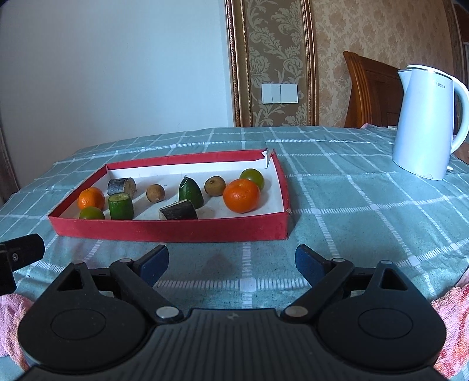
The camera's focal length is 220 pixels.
### To put a marker next to the white electric kettle near (x=414, y=138) on the side nearest the orange near (x=241, y=195), should it go on the right or left of the white electric kettle near (x=414, y=138) in the photo? Format: JSON
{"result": "left"}

### Which sits closer to the frame's right border: the white electric kettle near (x=414, y=138) or the orange near (x=241, y=195)? Format: JSON
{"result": "the white electric kettle"}

